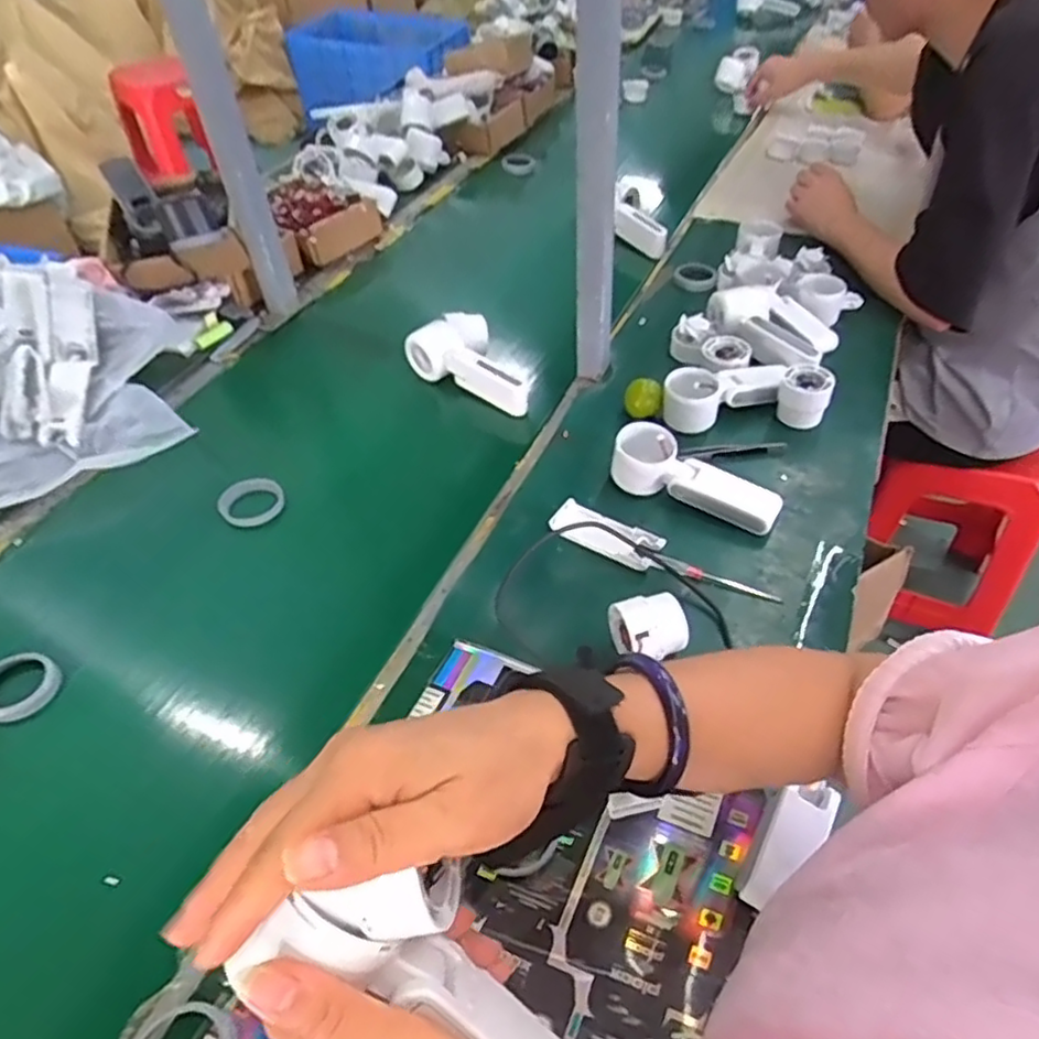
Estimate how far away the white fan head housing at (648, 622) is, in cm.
56.5
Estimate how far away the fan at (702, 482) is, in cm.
68.2
